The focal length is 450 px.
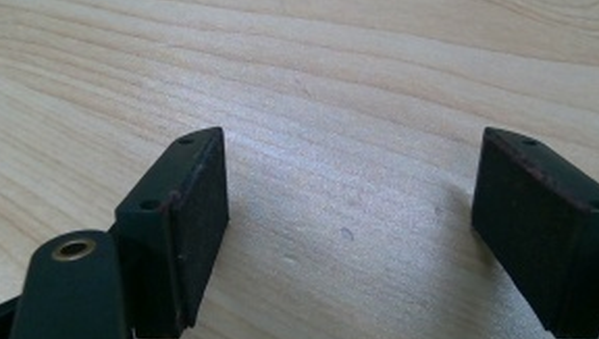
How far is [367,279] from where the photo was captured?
124 mm

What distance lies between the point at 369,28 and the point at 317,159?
0.174 ft

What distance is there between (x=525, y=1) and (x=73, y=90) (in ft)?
0.527

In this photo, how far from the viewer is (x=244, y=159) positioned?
0.141m

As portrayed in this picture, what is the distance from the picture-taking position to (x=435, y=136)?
139 mm

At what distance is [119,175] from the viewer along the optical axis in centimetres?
14.3

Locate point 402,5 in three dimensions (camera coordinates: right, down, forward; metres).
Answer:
(0.037, -0.059, 0.159)

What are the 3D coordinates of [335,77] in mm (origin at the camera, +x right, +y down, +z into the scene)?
(12, -30, 148)

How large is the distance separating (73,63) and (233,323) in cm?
10.5

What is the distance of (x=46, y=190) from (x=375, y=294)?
104 mm

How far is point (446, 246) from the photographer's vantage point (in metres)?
0.127

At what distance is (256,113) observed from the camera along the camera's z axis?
0.477 feet

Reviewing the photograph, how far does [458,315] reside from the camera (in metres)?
0.120

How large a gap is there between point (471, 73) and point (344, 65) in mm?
42

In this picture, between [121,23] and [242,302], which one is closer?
[242,302]

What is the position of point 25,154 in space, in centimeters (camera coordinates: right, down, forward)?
(-8.8, -0.5, 14.8)

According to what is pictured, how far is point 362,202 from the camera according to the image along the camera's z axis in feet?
0.434

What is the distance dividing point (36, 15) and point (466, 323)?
0.181m

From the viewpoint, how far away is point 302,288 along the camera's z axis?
0.124 metres
